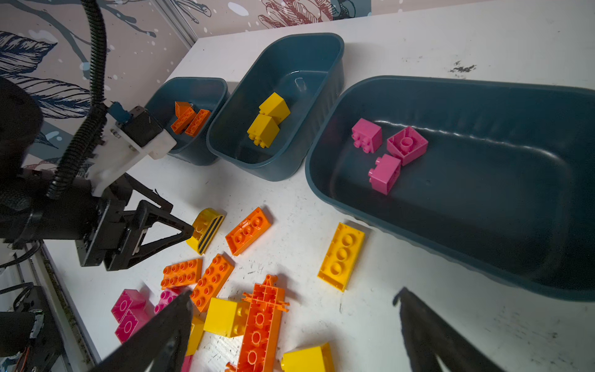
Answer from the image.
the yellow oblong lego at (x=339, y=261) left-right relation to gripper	right
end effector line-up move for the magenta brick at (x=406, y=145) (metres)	right 0.139 / up 0.009
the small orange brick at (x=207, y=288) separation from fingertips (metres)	0.237
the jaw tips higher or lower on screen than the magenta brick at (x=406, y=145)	lower
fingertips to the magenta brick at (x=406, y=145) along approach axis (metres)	0.188
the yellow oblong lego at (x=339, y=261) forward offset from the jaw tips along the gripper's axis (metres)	0.108
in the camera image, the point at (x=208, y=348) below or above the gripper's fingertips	below
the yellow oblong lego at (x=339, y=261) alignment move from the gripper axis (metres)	right 0.050 / down 0.091
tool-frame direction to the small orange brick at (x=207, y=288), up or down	down
